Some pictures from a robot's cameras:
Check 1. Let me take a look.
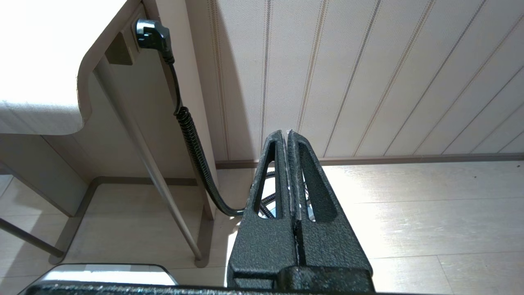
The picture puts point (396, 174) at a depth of 121.1 cm.
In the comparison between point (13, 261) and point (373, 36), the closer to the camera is point (373, 36).
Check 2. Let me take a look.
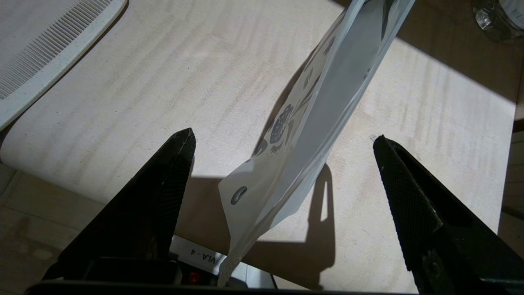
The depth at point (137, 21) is 17.7 cm.
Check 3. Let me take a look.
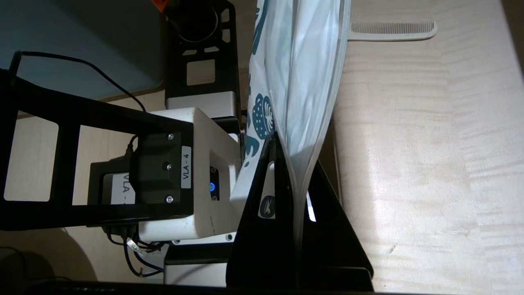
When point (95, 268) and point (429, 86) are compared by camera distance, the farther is point (95, 268).
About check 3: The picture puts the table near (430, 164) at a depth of 29.2 cm.
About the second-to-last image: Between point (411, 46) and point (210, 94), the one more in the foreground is point (210, 94).
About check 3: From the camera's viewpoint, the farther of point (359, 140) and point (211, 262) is point (211, 262).
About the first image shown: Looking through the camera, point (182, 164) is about 105.9 cm away.
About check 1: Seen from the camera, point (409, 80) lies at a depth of 79.8 cm.
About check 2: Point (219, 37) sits 18.6 cm from the camera.
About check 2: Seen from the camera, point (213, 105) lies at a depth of 17.7 cm.
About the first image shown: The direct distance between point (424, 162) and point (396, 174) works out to 16.6 cm.
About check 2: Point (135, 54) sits 17.3 cm from the camera.
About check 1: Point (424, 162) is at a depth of 123.9 cm.
